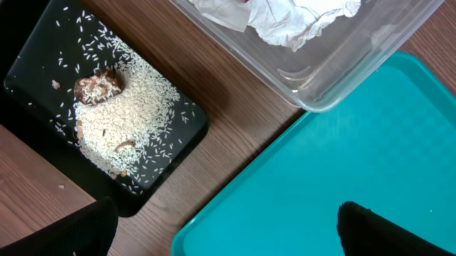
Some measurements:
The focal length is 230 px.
Input: Roughly how long would you say the small brown food scrap near (x=97, y=88) is?
[a] 104 millimeters
[b] 61 millimeters
Output: b
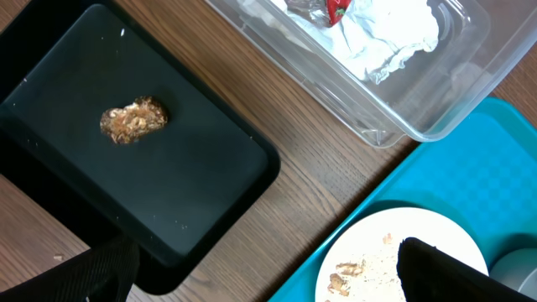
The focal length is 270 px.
Input: Roughly how long would you say the brown food scrap near (x=127, y=122) is?
[a] 21 millimeters
[b] 38 millimeters
[c] 116 millimeters
[d] 66 millimeters
Output: d
